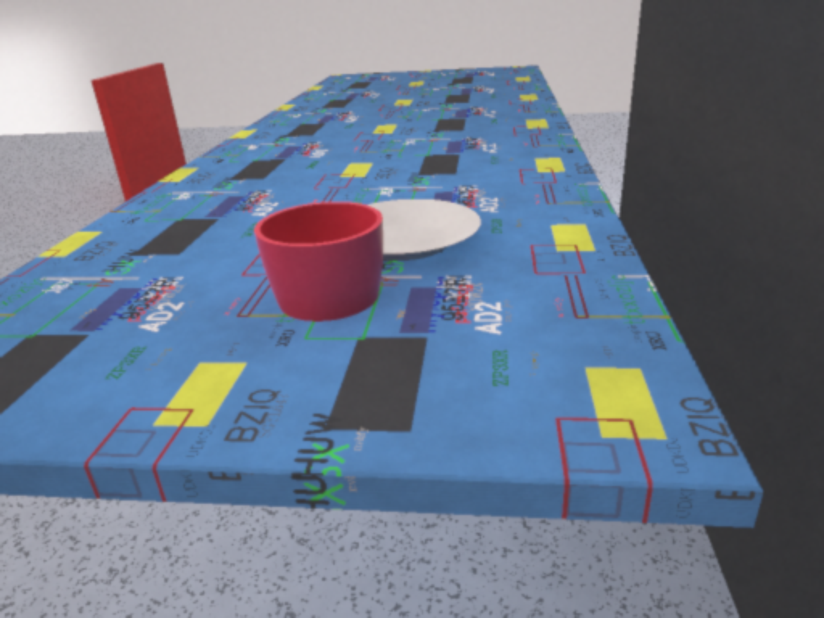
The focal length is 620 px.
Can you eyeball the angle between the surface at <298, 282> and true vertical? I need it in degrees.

7

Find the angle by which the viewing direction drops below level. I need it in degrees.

28

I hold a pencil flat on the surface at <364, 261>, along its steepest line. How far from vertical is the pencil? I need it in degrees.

5

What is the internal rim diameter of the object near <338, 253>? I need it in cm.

9.7

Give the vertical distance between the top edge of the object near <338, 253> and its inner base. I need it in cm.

6.6

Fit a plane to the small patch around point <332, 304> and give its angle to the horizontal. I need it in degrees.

79

